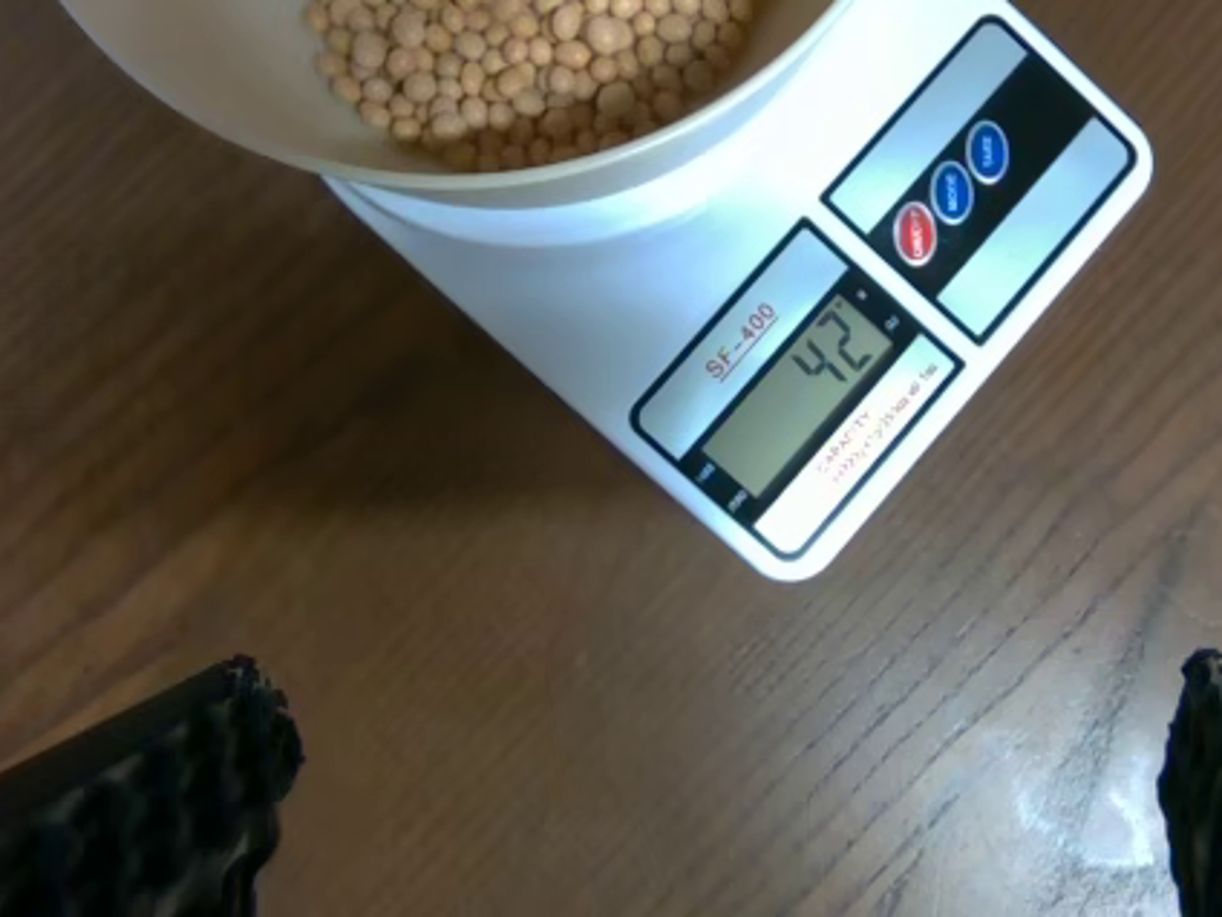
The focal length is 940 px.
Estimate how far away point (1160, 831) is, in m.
0.243
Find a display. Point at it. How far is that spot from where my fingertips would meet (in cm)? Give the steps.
Where the fingertips would meet: pixel (730, 730), depth ≈ 9.5 cm
Display: pixel (834, 356), depth ≈ 23.8 cm
Forward = object depth − fingertip depth = 23.8 − 9.5 = 14.3 cm
Right of the fingertips ≈ 2.5 cm
Down from the fingertips ≈ -4.5 cm
Straight-line distance = √(forward² + right² + down²) = √(14.3² + 2.5² + (-4.5)²) = 15.2 cm
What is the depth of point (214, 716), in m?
0.086
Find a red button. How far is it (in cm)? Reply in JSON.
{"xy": [912, 220], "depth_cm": 24.2}
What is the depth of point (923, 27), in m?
0.244
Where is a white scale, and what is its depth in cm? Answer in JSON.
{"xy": [770, 338], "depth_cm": 23.7}
